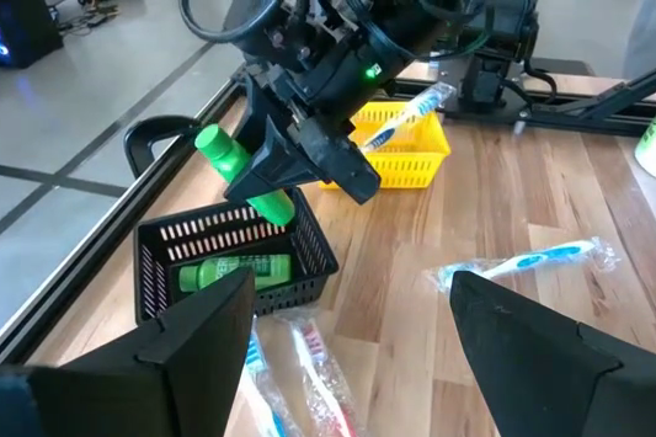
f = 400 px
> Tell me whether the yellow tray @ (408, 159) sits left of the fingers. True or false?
false
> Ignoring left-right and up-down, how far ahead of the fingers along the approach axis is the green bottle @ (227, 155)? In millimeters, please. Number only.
196
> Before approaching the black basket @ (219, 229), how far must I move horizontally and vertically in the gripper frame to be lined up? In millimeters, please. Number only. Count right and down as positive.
[-107, 79]
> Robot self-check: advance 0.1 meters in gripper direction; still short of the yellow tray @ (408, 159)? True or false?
true
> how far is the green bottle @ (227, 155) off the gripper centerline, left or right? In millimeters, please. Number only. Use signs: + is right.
-78
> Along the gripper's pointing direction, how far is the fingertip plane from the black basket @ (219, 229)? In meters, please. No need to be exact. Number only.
0.26
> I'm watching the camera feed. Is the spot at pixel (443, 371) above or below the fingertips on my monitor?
below
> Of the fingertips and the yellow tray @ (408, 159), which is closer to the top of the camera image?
the yellow tray @ (408, 159)
